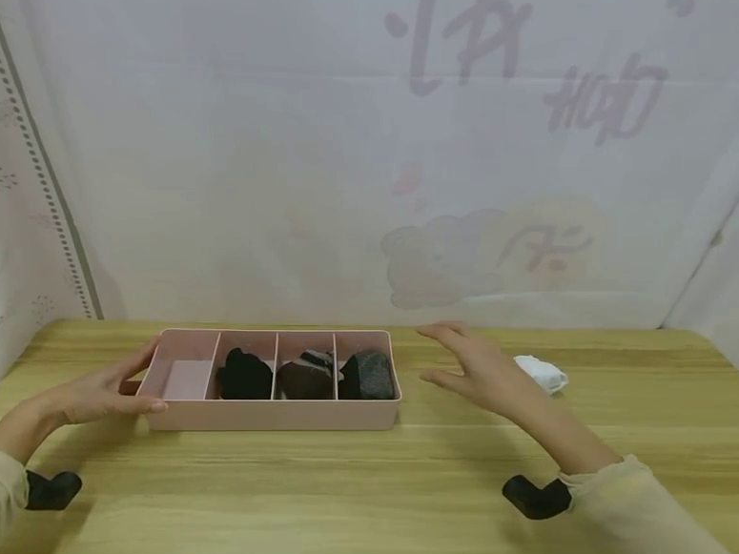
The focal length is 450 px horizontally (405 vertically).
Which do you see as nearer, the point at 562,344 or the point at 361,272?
the point at 361,272

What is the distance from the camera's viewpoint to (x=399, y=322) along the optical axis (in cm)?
66.9

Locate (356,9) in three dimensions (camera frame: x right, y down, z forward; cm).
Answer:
(-1.2, -26.3, 40.1)

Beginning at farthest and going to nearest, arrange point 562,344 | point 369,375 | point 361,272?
1. point 562,344
2. point 361,272
3. point 369,375

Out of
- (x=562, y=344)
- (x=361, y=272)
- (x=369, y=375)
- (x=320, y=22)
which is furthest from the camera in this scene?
(x=562, y=344)

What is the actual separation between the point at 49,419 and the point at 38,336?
0.943ft

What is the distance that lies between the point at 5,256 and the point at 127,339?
181mm

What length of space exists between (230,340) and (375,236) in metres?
0.240

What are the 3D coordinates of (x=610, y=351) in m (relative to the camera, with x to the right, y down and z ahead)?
(0.359, 0.124, 0.699)

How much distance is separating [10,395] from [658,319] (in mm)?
901

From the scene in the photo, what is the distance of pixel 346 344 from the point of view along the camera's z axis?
0.588 meters

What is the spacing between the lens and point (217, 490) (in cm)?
44.0

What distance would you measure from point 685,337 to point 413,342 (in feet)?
1.385

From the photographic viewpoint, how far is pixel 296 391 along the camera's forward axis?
539 millimetres

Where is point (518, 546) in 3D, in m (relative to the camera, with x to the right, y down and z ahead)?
(0.143, 0.291, 0.441)

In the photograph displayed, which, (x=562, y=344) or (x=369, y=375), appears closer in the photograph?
(x=369, y=375)

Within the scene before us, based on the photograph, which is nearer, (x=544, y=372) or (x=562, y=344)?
(x=544, y=372)

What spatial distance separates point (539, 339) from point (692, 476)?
0.252m

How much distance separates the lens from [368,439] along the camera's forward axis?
51.3 centimetres

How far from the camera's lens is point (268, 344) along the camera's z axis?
56.3 cm

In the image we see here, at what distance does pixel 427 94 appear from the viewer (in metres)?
0.456

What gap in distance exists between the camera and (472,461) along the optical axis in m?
0.508

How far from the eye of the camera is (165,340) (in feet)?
1.841
